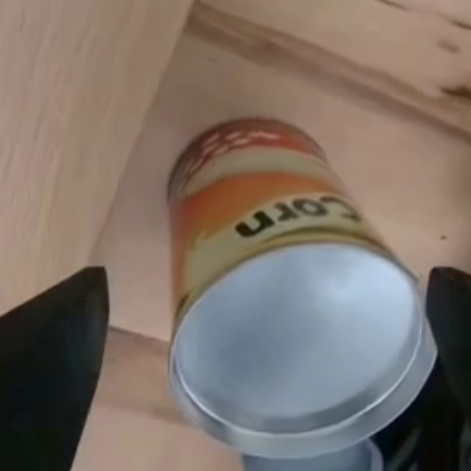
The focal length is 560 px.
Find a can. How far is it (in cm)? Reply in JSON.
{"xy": [302, 341], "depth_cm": 13.3}
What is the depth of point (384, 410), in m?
0.141
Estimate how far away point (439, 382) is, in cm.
24.5
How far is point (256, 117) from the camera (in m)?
0.210
